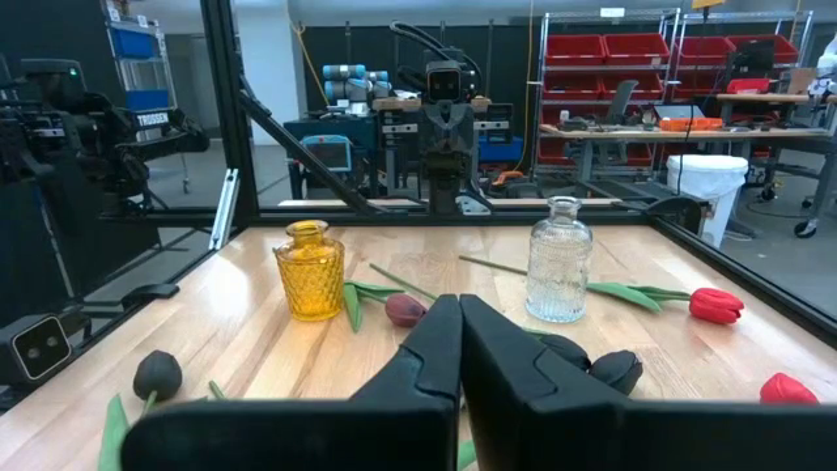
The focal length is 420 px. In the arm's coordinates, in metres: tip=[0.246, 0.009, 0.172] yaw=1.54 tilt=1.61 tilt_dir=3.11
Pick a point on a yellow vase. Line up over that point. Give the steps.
Yellow vase: at (309, 255)
Spot straight below the gripper: below the picture
Error right in the picture ~ -0.131 m
Error up in the picture ~ 0.310 m
Picture right, in the arm's axes = (cos(yaw), sin(yaw)) = (cos(1.54), sin(1.54)) = (0.031, 1.000)
Picture up, in the arm's axes = (-sin(yaw), cos(yaw)) = (-1.000, 0.031)
Move = error right * picture right + error up * picture up = -0.131 * (0.031, 1.000) + 0.310 * (-1.000, 0.031) = (-0.314, -0.121) m
Goal = tip + move = (0.246, 0.009) + (-0.314, -0.121) = (-0.068, -0.112) m
Distance to move = sqrt((-0.314)**2 + (-0.121)**2) = 0.337 m
Lined up to begin with (within 0.02 m)? 0.337 >= 0.02, so no
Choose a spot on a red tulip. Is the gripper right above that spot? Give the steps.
Red tulip: at (716, 306)
Spot straight below the gripper: below the picture
Error right in the picture ~ 0.287 m
Error up in the picture ~ 0.291 m
Picture right, in the arm's axes = (cos(yaw), sin(yaw)) = (cos(1.54), sin(1.54)) = (0.031, 1.000)
Picture up, in the arm's axes = (-sin(yaw), cos(yaw)) = (-1.000, 0.031)
Move = error right * picture right + error up * picture up = 0.287 * (0.031, 1.000) + 0.291 * (-1.000, 0.031) = (-0.282, 0.296) m
Goal = tip + move = (0.246, 0.009) + (-0.282, 0.296) = (-0.036, 0.305) m
Distance to move = sqrt((-0.282)**2 + 0.296**2) = 0.409 m
Lined up (within 0.02 m)? 0.409 >= 0.02, so no
